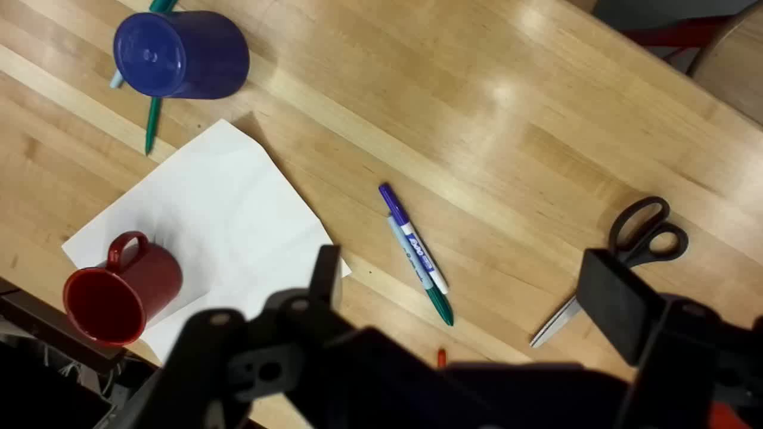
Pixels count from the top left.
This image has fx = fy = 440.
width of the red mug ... 0.074 m
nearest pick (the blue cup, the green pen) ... the blue cup
